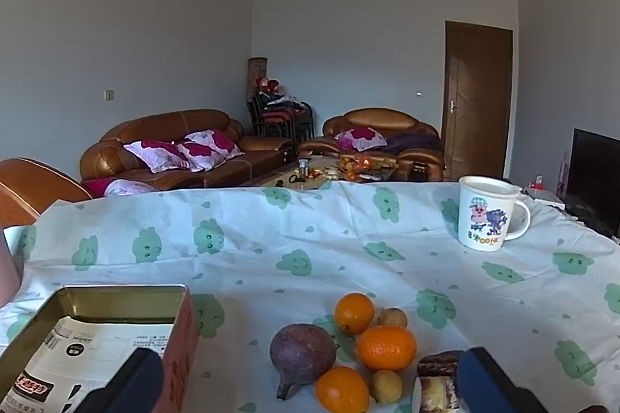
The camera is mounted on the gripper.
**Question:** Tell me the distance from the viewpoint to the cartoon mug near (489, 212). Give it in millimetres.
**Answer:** The cartoon mug near (489, 212) sits about 471 mm away.

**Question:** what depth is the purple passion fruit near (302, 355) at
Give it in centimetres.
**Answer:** 24.4 cm.

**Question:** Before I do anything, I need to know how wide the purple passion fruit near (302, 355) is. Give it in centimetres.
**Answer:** It's about 4.7 cm across.

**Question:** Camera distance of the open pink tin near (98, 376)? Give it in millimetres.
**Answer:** Roughly 254 mm.

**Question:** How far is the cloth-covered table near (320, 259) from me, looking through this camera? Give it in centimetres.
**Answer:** Depth: 46.6 cm.

